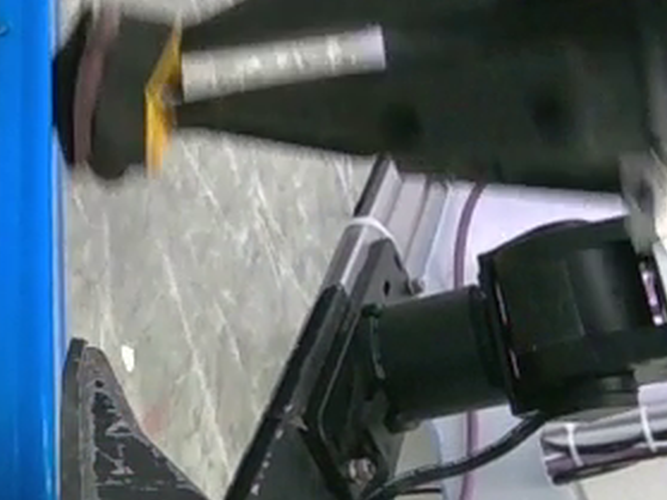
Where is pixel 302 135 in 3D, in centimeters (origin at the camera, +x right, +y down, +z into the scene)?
(-0.7, -2.4, 21.8)

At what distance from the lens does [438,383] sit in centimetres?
53.4

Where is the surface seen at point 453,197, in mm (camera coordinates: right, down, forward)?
(86, -40, 827)

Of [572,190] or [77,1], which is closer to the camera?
[572,190]

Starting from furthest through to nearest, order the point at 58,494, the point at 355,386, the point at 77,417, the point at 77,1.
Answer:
the point at 355,386 > the point at 77,1 > the point at 77,417 > the point at 58,494

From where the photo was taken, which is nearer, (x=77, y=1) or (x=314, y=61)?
(x=314, y=61)

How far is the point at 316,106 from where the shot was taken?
0.215 m

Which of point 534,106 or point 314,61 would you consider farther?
point 314,61

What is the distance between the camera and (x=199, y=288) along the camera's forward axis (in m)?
0.430

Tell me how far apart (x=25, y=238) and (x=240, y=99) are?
13.2 centimetres

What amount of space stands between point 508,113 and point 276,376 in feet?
0.971

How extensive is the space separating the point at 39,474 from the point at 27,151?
32mm

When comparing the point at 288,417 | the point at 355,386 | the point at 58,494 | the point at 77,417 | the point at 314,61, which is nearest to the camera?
the point at 58,494

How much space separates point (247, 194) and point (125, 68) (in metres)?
0.299

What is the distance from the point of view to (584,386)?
49.0 centimetres

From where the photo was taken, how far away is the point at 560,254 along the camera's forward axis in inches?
19.51

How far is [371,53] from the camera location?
8.19 inches

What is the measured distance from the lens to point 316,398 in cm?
49.0

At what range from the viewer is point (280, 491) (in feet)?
1.451

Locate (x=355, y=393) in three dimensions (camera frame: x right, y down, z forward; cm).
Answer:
(0.8, 7.0, 52.3)

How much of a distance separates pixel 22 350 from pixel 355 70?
13.4 cm

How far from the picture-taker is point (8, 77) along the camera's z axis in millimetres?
102

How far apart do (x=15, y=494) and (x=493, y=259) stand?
461 mm
